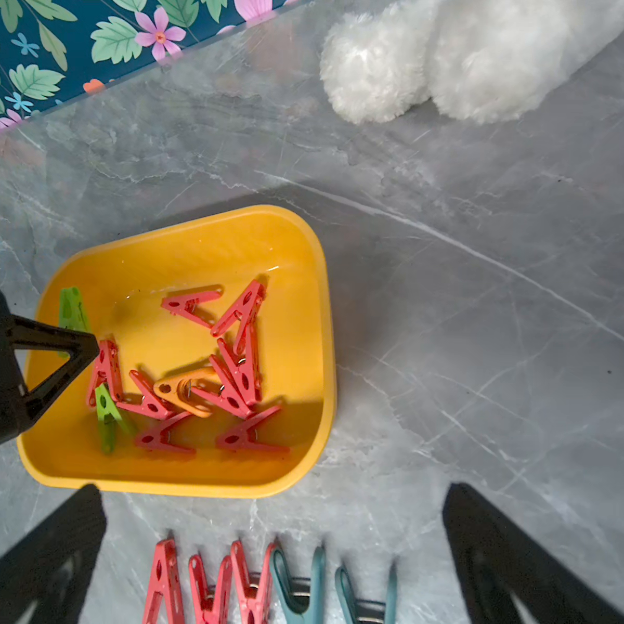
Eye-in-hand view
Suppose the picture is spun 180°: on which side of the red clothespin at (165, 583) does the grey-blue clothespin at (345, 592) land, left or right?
left
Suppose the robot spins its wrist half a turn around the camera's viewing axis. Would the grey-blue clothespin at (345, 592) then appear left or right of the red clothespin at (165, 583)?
left
